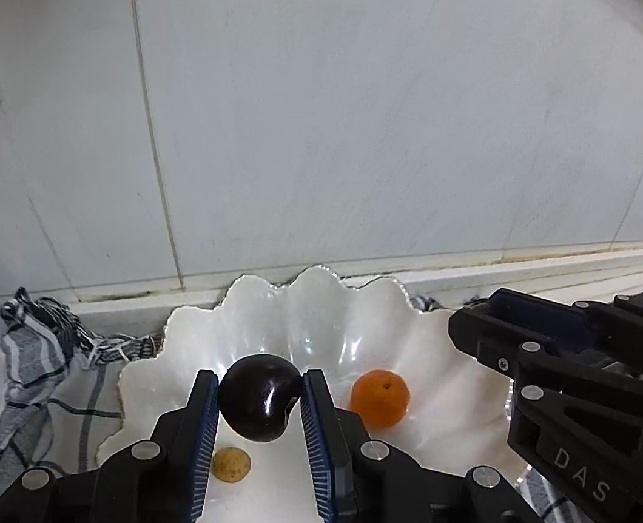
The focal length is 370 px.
nearest to cam (the white scalloped bowl at (446, 456)|the dark purple plum at (258, 406)):
The dark purple plum.
nearest to cam (the orange tangerine at (380, 398)|the small yellow-brown fruit at (230, 465)):
The small yellow-brown fruit.
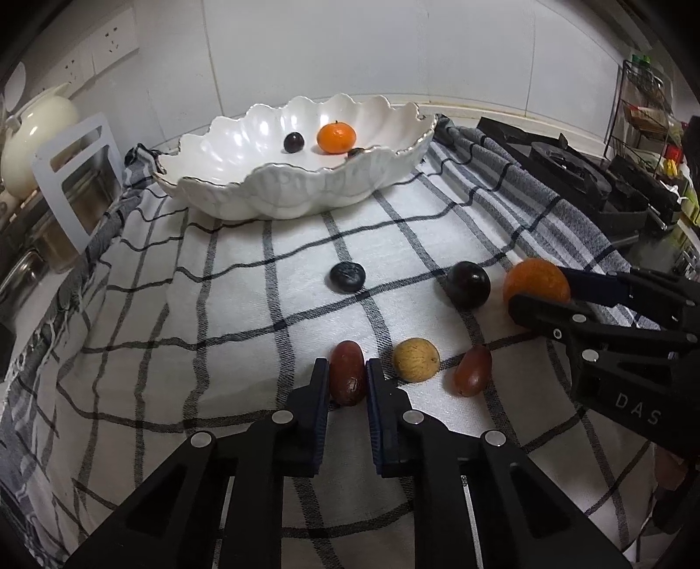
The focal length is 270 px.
nearest to cam (the dark plum at (467, 284)|the surface at (388, 168)):
The dark plum at (467, 284).
nearest to cam (the surface at (545, 461)|the small tangerine at (336, 137)):
The surface at (545, 461).
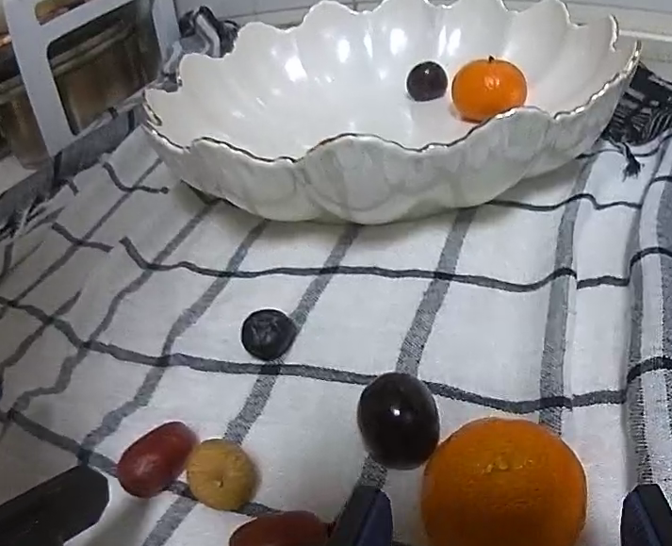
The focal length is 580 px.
nearest to cam (the orange at (503, 501)|the dark plum at (398, 420)):
The orange.
nearest to cam (the surface at (51, 132)|the surface at (542, 417)):
The surface at (542, 417).
